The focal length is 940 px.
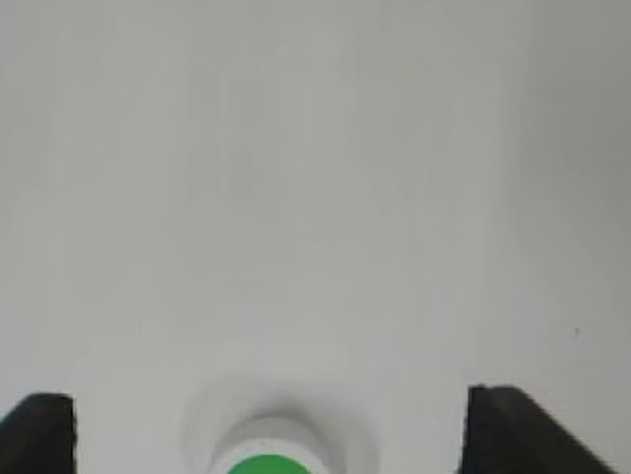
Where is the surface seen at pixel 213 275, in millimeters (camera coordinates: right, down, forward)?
(-22, 8, 200)

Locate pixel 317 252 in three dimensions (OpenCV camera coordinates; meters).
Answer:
(0.000, 0.003, 0.198)

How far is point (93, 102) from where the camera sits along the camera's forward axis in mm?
200

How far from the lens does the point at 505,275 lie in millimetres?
195

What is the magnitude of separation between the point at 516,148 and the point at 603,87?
2.0 cm

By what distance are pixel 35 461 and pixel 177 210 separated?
0.106 metres

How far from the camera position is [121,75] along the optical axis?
19.9 cm

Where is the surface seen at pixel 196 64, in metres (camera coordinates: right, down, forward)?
(-0.025, -0.036, 0.197)

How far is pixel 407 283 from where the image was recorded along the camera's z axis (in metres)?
0.197

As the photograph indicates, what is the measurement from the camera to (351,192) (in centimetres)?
19.6

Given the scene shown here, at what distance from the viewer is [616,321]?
0.638ft

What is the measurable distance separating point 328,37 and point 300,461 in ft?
0.291

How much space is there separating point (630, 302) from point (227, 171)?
8.7 centimetres

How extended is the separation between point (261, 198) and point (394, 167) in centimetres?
2.8

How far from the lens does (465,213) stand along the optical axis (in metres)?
0.195

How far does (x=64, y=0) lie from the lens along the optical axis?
0.651 feet

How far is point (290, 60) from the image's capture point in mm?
195
